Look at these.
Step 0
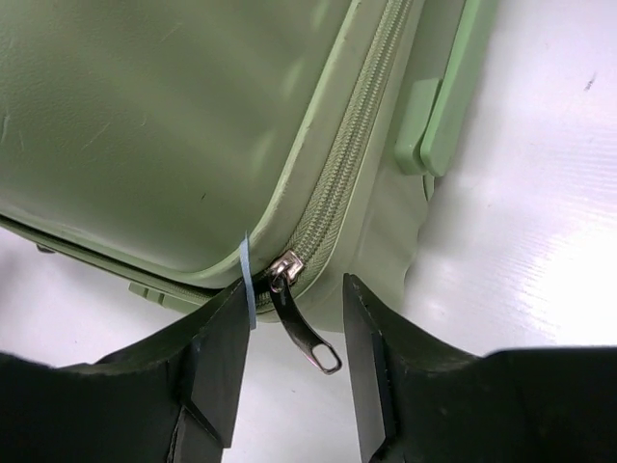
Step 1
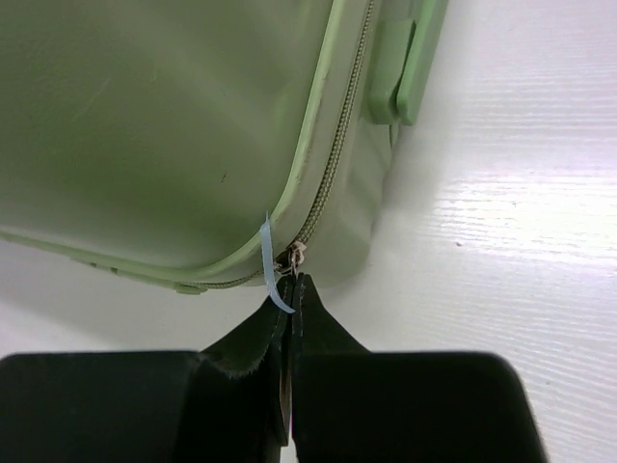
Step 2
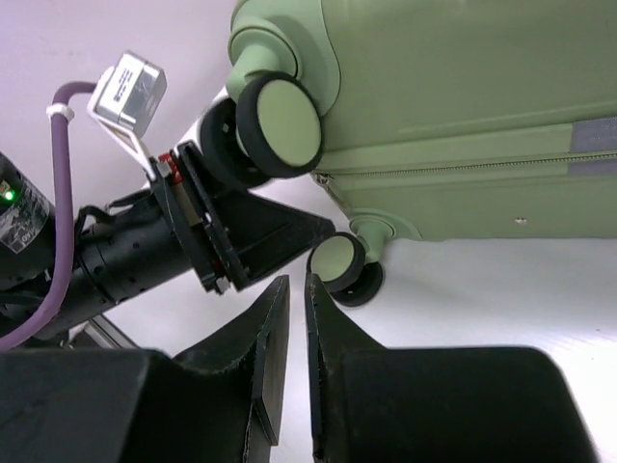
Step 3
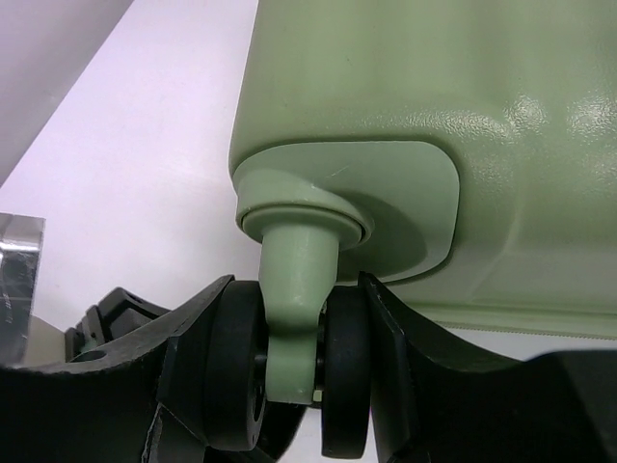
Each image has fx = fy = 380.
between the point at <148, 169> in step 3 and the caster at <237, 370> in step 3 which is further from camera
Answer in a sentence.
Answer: The point at <148, 169> in step 3 is the more distant one.
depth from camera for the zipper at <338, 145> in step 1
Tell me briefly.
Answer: Somewhere near 123 mm.
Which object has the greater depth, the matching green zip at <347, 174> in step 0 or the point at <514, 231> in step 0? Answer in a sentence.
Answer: The point at <514, 231> in step 0 is the more distant one.
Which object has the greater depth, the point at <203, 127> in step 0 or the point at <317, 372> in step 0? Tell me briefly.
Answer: Looks like the point at <317, 372> in step 0.
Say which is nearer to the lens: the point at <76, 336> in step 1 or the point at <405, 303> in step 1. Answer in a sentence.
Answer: The point at <405, 303> in step 1 is nearer.
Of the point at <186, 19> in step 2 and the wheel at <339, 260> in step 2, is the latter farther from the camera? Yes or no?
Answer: No
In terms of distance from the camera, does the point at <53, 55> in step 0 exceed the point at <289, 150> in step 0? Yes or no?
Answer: No
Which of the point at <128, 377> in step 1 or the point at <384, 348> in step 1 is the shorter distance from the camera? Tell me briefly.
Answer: Closer: the point at <128, 377> in step 1
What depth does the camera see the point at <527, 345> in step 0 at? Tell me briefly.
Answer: Roughly 202 mm.
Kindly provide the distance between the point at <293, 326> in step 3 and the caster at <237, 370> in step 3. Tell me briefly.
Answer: Straight line: 21 mm.
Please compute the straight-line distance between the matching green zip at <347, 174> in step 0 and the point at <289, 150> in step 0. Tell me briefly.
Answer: approx 26 mm
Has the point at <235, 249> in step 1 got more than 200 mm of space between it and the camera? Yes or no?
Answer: No
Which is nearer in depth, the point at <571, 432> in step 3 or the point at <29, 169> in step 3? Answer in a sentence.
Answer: The point at <571, 432> in step 3 is in front.
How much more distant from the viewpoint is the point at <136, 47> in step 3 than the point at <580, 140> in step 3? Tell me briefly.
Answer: About 433 mm.
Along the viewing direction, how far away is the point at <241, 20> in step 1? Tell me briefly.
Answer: Roughly 84 mm.
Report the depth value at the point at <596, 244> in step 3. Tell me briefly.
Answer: 117 mm from the camera.
